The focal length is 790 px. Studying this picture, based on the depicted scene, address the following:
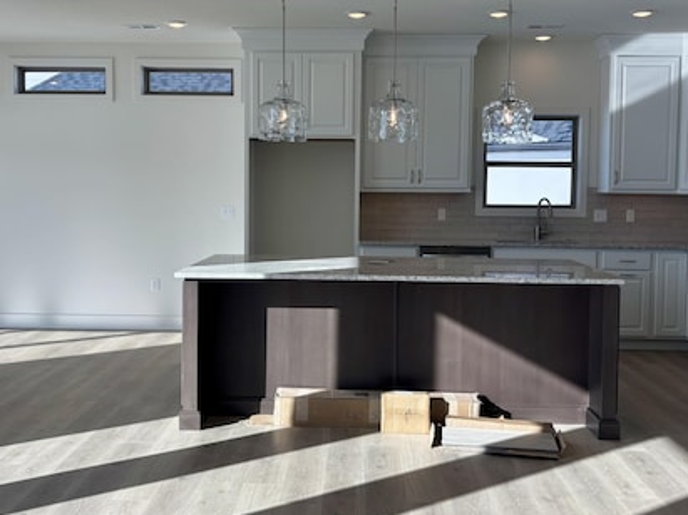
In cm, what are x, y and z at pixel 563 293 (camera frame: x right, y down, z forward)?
(130, 21, 473)

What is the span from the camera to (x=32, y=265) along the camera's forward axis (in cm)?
741

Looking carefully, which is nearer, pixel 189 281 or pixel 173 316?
pixel 189 281

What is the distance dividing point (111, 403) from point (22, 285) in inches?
116

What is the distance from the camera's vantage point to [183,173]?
7.33 m

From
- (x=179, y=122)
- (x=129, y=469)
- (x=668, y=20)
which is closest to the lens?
(x=129, y=469)

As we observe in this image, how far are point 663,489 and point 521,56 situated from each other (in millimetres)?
4411

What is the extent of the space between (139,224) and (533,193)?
12.0ft

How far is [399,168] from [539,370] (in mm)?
2686

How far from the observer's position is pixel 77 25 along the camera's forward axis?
644 centimetres

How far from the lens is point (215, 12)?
19.3 ft

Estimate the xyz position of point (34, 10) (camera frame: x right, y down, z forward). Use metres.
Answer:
(-2.33, -1.86, 5.82)

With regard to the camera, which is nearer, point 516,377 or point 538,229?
point 516,377

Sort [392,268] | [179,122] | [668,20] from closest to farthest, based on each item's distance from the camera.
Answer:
1. [392,268]
2. [668,20]
3. [179,122]

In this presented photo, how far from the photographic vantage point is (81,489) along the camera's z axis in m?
3.63

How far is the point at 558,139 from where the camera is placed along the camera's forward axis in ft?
23.5

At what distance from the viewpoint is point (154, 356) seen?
6326 millimetres

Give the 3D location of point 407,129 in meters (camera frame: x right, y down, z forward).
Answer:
(0.39, -0.79, 4.89)

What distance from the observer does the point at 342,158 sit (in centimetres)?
738

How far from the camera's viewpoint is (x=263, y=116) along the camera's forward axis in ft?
15.5

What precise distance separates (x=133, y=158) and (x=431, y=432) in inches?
167

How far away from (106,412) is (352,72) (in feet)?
11.4
